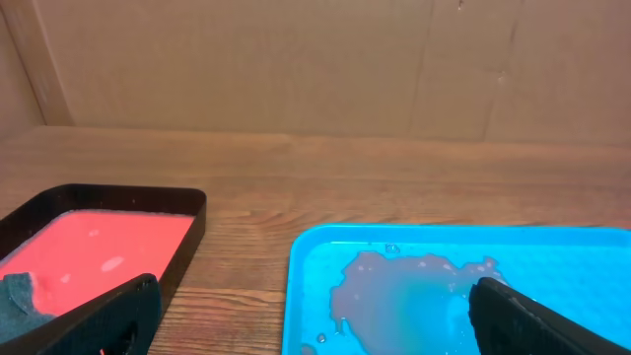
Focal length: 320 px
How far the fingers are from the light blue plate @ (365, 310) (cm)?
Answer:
20.6 cm
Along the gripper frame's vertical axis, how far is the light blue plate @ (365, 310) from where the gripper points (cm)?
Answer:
15.4 cm down
